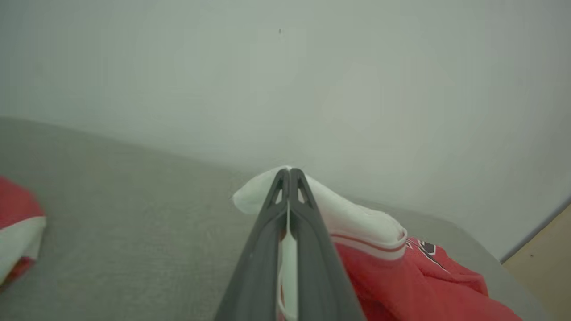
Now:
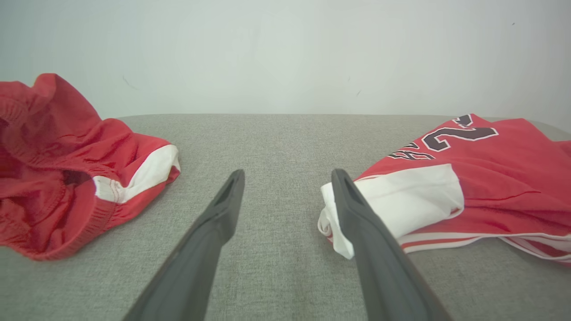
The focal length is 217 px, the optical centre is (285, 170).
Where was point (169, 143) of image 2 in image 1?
[33, 213]
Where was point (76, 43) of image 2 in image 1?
out of view
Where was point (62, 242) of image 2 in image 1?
out of view
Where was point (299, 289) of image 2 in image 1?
out of view
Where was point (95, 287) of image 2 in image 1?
out of view
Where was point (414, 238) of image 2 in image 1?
out of view
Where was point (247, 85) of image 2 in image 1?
[195, 121]
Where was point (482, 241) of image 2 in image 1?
out of view
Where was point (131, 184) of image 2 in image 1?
out of view
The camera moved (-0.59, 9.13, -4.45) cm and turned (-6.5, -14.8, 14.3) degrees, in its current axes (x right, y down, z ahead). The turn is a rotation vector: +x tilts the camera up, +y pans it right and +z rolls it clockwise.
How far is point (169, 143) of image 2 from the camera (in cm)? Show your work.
In image 1: (33, 213)
Lens distortion: too large to triangulate
Depth ≈ 26.7 cm
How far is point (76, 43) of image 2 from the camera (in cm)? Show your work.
In image 1: out of view, so can't triangulate
Depth ≈ 47.6 cm
